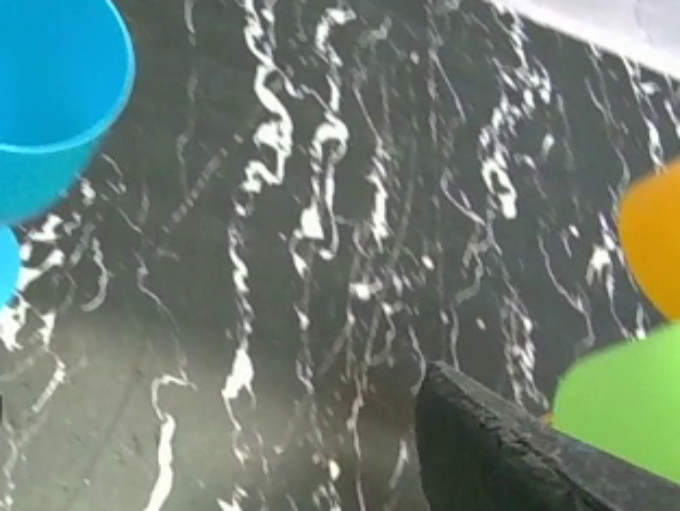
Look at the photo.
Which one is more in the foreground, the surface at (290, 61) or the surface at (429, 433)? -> The surface at (429, 433)
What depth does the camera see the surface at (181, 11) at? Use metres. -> Around 0.526 m
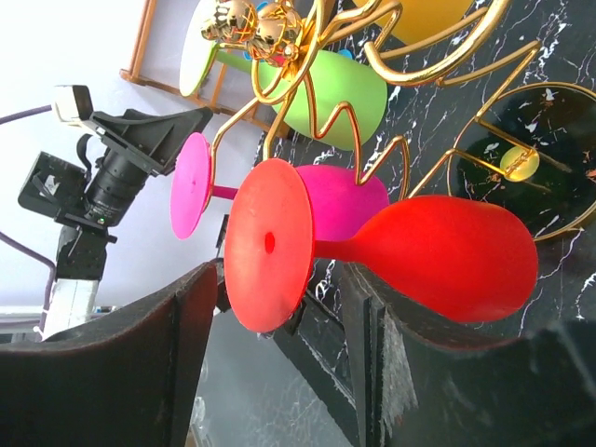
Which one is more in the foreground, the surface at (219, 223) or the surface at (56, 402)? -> The surface at (56, 402)
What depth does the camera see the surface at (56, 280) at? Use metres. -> Around 0.484 m
